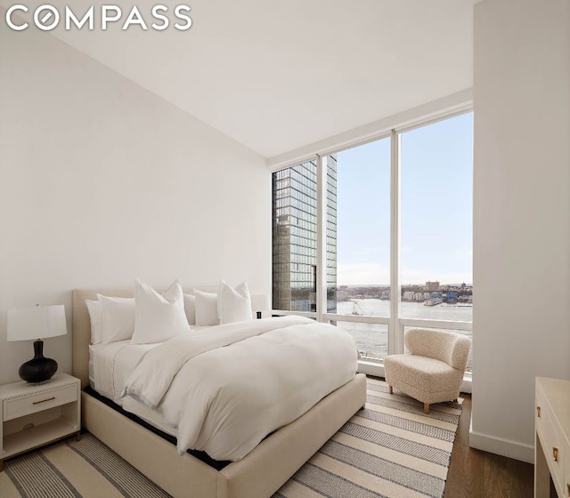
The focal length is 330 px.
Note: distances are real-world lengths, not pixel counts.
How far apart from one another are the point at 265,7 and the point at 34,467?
3456 millimetres

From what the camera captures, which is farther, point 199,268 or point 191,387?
point 199,268

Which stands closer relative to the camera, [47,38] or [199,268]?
[47,38]

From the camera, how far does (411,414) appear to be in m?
2.85

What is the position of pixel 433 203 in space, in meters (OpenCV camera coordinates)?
(1.68, -0.52, 3.77)

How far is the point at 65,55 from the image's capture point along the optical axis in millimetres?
2814

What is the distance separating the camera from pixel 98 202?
3.02 m

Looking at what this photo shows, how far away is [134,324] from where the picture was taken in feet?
9.00

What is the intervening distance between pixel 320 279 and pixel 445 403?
2088 millimetres

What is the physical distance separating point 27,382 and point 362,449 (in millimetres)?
2367

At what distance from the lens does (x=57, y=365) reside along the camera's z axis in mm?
2467

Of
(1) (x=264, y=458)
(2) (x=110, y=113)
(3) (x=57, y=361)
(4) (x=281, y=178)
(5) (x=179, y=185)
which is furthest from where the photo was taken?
(4) (x=281, y=178)

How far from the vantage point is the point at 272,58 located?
296 cm

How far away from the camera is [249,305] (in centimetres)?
366

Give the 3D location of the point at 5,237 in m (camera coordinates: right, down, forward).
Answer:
(-2.02, -0.08, 2.42)

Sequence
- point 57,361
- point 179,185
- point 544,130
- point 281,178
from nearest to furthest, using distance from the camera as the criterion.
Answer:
1. point 544,130
2. point 57,361
3. point 179,185
4. point 281,178

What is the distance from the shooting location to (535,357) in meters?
2.09

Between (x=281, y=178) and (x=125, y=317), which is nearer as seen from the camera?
(x=125, y=317)

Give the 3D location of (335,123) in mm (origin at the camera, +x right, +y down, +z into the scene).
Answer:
(623, -1560, 4129)

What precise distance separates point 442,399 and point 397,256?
5.20 feet

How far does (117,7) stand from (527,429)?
4.06 m

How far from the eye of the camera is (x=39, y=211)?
8.57ft

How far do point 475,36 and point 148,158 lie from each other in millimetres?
3046
